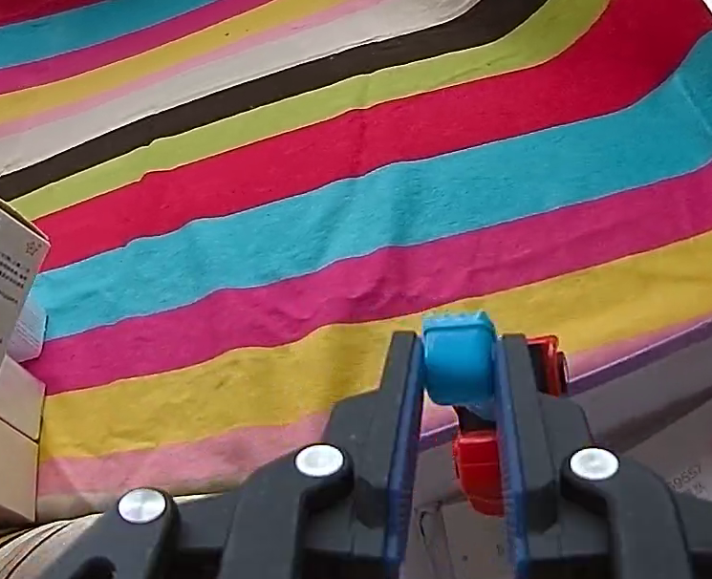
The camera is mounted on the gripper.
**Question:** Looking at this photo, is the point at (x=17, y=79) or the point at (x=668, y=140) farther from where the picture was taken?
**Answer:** the point at (x=17, y=79)

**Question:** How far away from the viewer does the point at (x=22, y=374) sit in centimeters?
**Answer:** 32 cm

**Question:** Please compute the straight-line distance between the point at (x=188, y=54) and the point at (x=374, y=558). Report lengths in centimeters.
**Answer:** 55 cm

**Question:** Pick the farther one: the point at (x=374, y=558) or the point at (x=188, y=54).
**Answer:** the point at (x=188, y=54)

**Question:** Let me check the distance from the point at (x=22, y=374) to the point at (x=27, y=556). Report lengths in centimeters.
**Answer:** 13 cm

